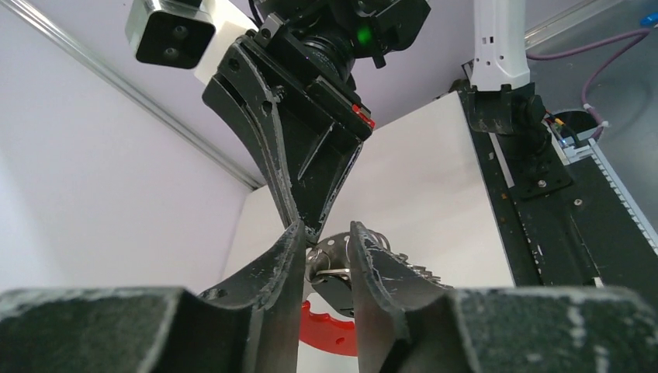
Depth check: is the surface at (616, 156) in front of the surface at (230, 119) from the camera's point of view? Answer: No.
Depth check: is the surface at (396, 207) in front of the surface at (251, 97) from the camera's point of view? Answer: No.
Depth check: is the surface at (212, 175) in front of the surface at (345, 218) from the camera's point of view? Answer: No.
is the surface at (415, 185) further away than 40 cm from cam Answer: Yes.
